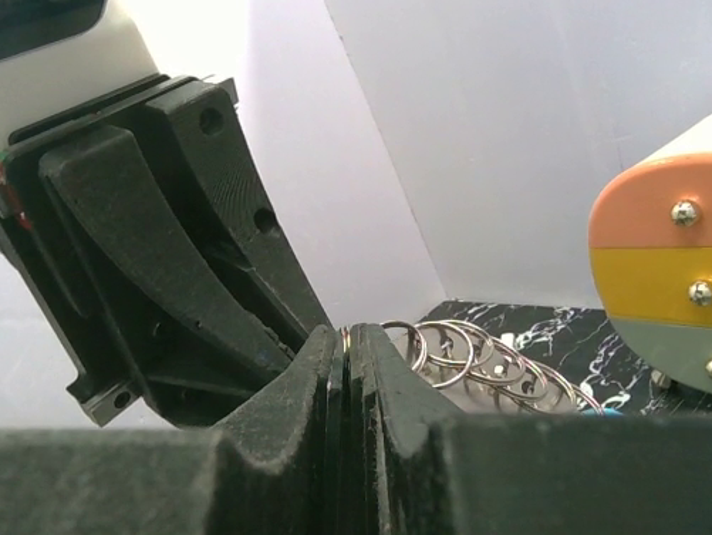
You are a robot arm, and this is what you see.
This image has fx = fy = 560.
### Checking: how far is point (417,191) from point (390,104)?
A. 0.074 metres
B. 0.157 metres
C. 0.334 metres
B

### I need to know which of point (390,104) and point (46,454) is farther from the camera.
A. point (390,104)
B. point (46,454)
A

### How much distance lies between point (284,47) and point (3,269), point to point?
A. 0.522 metres
B. 0.905 metres
A

### I want to know how far point (145,340) is from the camera.
A. 0.361 metres
B. 0.768 metres
C. 0.169 metres
C

### Estimate how far from the lens point (284,47) is.
A. 0.496 metres
B. 0.897 metres
B

### I want to know how far point (3,269) is from the camera.
A. 1.160 metres
B. 0.411 metres
C. 1.949 metres
D. 0.691 metres
D

